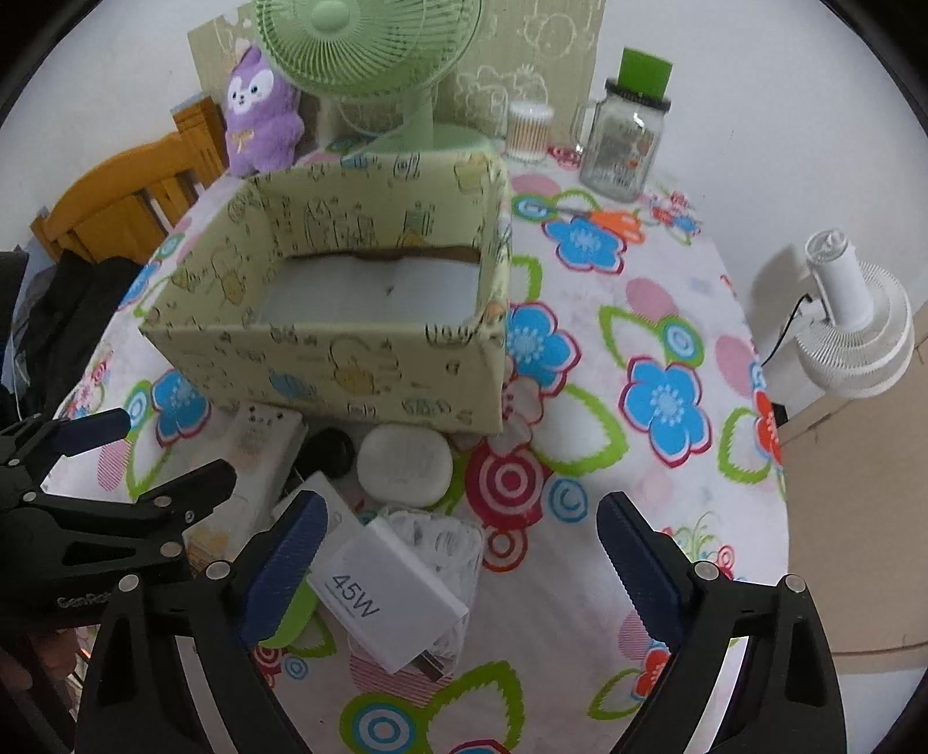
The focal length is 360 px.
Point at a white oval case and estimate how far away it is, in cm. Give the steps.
Location: (405, 464)
Opposite edges: (356, 459), (452, 472)
Apparent size = √((452 − 356)² + (472 − 459)²) = 97 px
Physical size ≈ 5.4 cm
Depth = focal length × physical size ÷ apparent size = 360 × 5.4 ÷ 97 = 20.0 cm
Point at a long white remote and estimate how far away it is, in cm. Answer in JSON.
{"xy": [261, 457], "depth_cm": 17.3}
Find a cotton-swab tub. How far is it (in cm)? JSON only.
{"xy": [528, 131], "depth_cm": 33.4}
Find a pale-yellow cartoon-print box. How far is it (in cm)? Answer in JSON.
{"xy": [325, 360], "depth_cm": 14.1}
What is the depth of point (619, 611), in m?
0.166
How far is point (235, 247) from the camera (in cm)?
20.1
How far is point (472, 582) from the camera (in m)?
0.165
